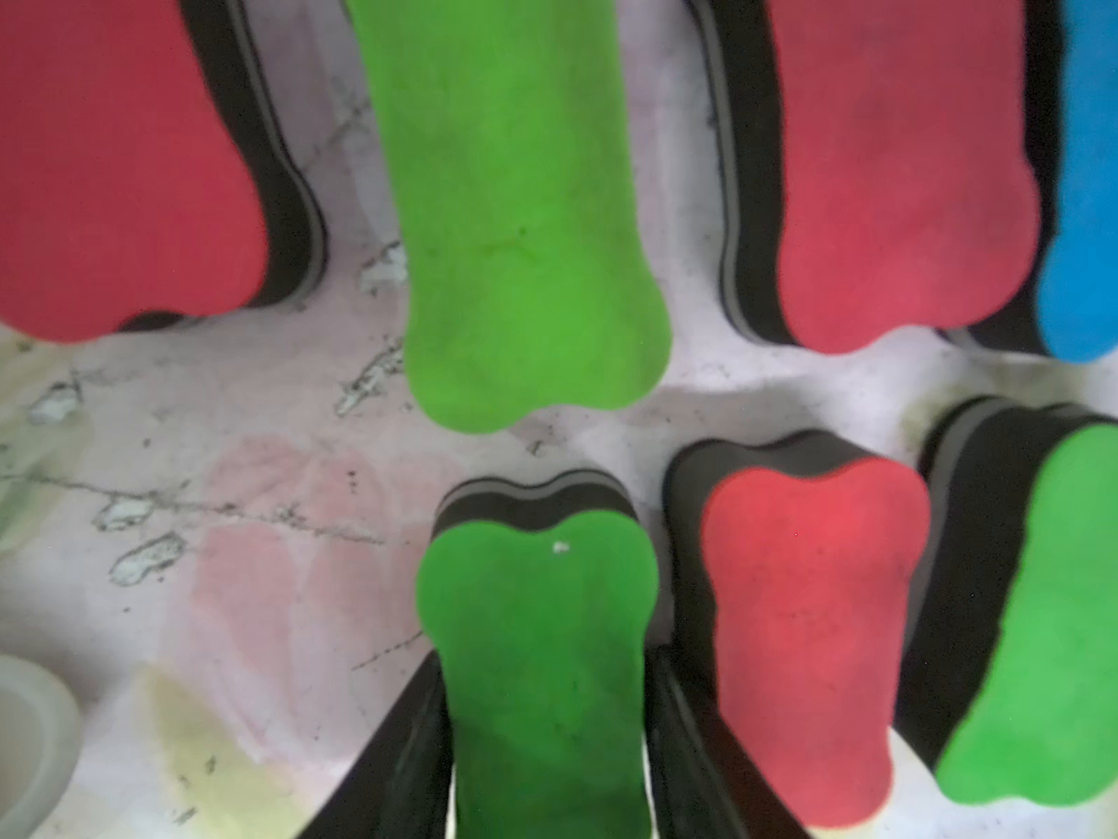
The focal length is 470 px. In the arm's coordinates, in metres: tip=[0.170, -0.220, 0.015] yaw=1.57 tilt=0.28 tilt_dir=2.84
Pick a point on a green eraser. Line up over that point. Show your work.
Green eraser: at (536, 603)
Going straight down, the gripper lands at: (551, 675)
Offset right in the image ≈ -0.004 m
Offset up in the image ≈ 0.026 m
Image right, in the arm's axes = (cos(yaw), sin(yaw)) = (cos(1.57), sin(1.57)) = (0.001, 1.000)
Image up, in the arm's axes = (-sin(yaw), cos(yaw)) = (-1.000, 0.001)
Move = offset right × image right + offset up × image up = -0.004 × (0.001, 1.000) + 0.026 × (-1.000, 0.001) = (-0.026, -0.004) m
Target = tip + move = (0.170, -0.220) + (-0.026, -0.004) = (0.144, -0.224) m
Distance to move = √((-0.026)² + (-0.004)²) = 0.026 m
Already lined up (within 0.02 m)? 0.026 ≥ 0.02, so no
